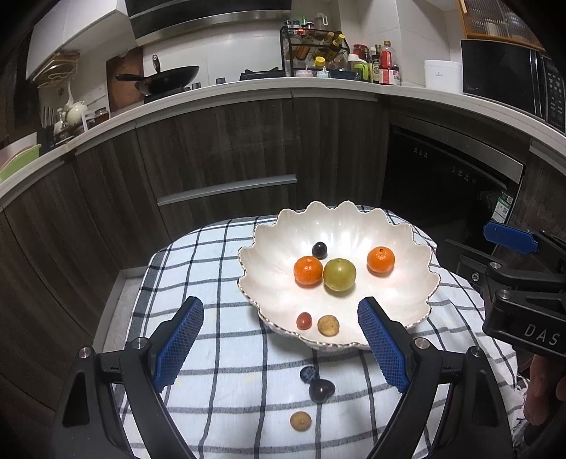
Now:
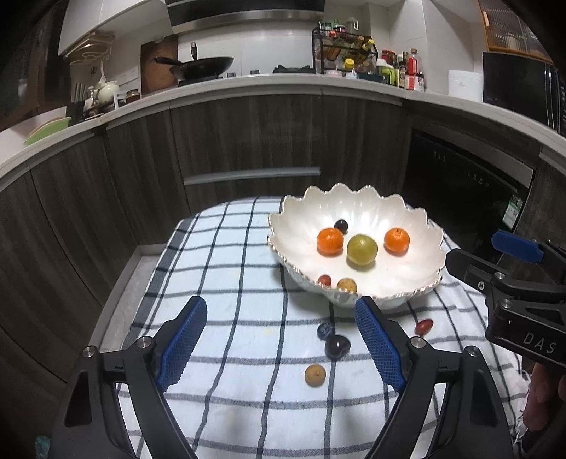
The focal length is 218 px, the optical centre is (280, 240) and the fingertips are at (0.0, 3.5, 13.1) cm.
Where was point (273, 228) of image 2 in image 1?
[244, 265]
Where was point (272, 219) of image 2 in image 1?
[243, 256]
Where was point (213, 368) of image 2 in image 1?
[201, 418]
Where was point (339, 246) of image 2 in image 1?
[318, 276]
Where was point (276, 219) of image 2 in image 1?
[246, 254]
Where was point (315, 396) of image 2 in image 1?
[303, 440]
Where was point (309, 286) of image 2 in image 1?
[286, 334]
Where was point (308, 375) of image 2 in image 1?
[293, 423]
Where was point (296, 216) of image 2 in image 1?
[270, 245]
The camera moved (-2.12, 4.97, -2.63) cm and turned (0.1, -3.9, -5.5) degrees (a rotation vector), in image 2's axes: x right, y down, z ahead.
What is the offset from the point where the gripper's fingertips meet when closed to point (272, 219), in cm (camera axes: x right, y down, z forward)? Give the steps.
Match in image 1: (243, 256)
Lens distortion: small
Corrected for the turn = (243, 256) rotated by (-0.1, 3.9, 5.5) degrees = (257, 253)
Parallax in y = 253 − 219 = 34 px
Pixels from centre = 253 − 240 = 13 px
Depth = (focal length × move down − pixels from centre × move ahead) / parallax = (218 × 4.97 − 13 × (-2.63)) / 34 = (1083.46 − (-34.19)) / 34 = 1117.65 / 34 = 32.9 cm
Right of the camera ≈ -1.1 cm
Down from the camera ≈ -3.0 cm
Offset = (right, down, depth) − fingertips = (-1.1, -3.0, 32.9) − (0.0, 3.5, 13.1) = (-1.1, -6.5, 19.8) cm
Is that point where the fingertips would close? no
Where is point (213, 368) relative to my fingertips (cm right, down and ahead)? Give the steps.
Match in image 1: (201, 418)
Lens distortion: too large to triangulate
Estimated depth ≈ 20.2 cm
Right of the camera ≈ -7.4 cm
Down from the camera ≈ 14.2 cm
Offset = (right, down, depth) − fingertips = (-7.4, 14.2, 20.2) − (0.0, 3.5, 13.1) = (-7.4, 10.7, 7.1) cm
Is that point where the fingertips would close? no
